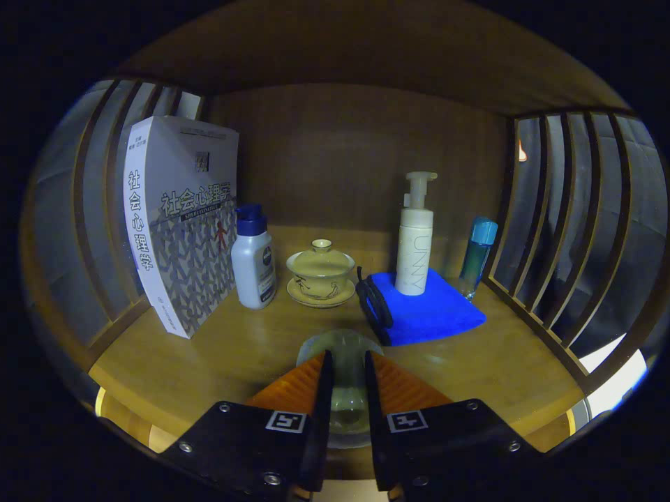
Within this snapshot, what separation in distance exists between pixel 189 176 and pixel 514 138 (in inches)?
18.36

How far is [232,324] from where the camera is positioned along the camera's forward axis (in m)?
0.23

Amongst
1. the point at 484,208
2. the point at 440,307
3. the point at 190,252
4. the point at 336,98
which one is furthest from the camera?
the point at 484,208

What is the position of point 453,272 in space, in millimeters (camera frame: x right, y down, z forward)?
(214, 44, 374)

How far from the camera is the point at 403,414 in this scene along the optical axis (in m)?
0.06

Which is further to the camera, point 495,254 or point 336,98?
point 495,254

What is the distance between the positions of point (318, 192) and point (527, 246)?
329mm

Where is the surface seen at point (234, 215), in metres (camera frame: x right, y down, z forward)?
(-0.141, -0.059, 0.298)

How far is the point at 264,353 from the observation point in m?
0.19

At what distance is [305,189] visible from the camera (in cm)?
33.2

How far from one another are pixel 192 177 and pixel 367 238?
0.27 metres

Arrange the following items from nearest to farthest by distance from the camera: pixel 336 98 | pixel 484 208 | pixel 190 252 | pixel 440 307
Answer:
pixel 190 252 → pixel 440 307 → pixel 336 98 → pixel 484 208

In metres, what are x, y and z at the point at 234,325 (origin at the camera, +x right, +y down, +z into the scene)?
(-0.114, 0.094, 0.227)

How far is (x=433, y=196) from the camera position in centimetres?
32.6

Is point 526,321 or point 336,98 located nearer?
point 526,321

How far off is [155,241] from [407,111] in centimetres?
37.1

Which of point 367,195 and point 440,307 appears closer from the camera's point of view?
point 440,307

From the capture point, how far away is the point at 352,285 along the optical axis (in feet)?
0.97

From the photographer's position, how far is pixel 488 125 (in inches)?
10.36

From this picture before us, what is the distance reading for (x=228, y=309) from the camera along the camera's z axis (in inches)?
9.94

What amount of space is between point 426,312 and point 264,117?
0.39m

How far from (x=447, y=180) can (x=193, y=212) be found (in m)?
0.35

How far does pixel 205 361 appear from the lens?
0.549 ft
